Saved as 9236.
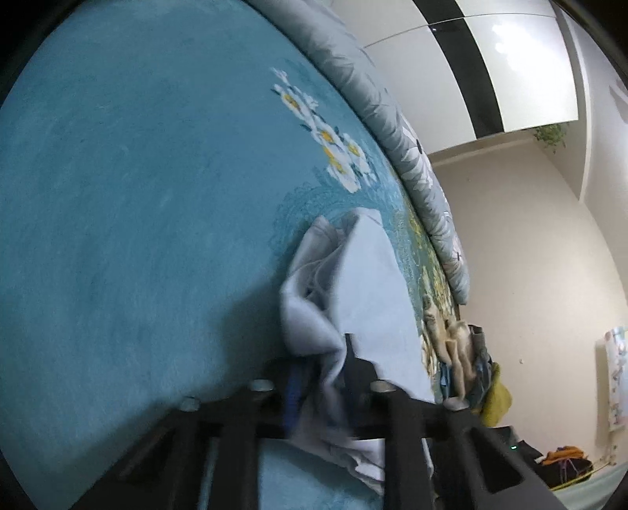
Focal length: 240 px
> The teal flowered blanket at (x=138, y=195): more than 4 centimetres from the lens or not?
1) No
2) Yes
2) Yes
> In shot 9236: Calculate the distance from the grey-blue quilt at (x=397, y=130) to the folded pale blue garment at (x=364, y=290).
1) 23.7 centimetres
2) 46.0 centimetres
2) 46.0 centimetres
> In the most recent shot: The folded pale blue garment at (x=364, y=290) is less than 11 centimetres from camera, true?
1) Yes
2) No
2) No
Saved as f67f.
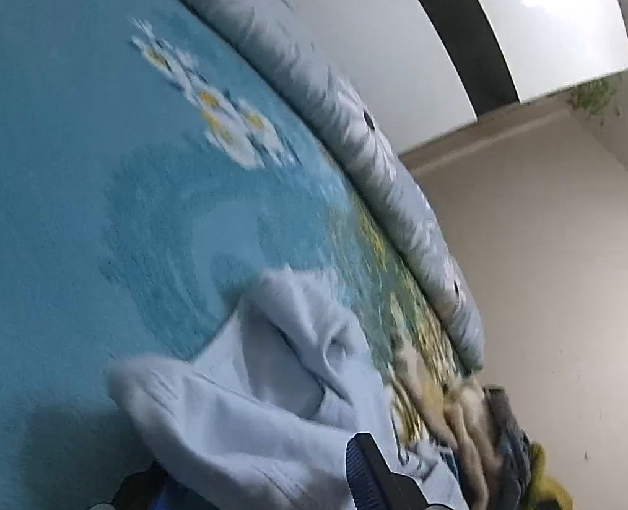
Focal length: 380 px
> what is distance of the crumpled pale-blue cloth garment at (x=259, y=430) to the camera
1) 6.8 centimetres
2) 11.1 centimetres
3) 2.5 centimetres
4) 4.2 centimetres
2) 11.1 centimetres
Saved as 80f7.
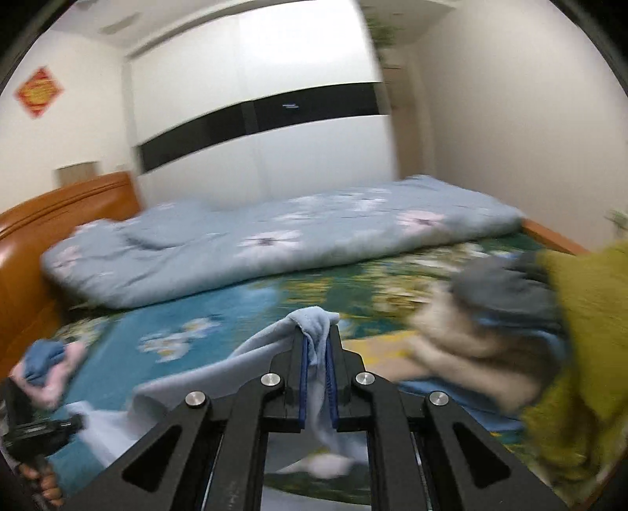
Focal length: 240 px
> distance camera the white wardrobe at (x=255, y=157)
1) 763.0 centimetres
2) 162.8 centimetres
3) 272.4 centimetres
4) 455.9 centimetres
2) 162.8 centimetres
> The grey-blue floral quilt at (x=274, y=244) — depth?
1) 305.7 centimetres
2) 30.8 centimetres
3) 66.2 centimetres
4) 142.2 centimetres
3) 66.2 centimetres
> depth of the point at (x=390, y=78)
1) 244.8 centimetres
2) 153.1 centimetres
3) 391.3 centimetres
1) 244.8 centimetres
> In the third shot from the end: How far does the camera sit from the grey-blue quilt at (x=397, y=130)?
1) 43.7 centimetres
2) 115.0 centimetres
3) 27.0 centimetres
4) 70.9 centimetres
1) 43.7 centimetres
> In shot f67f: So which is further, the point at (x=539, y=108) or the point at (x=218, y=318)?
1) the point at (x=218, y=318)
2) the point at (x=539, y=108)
2) the point at (x=539, y=108)
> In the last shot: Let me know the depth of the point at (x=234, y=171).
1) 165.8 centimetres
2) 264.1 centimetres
1) 165.8 centimetres
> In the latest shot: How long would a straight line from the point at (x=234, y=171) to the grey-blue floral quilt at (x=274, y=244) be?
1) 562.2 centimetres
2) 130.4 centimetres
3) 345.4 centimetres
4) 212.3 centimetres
2) 130.4 centimetres
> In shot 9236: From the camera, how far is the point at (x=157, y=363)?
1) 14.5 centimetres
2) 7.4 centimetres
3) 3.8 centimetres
2) 7.4 centimetres
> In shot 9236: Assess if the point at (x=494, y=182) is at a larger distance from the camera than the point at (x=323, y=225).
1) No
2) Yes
2) Yes
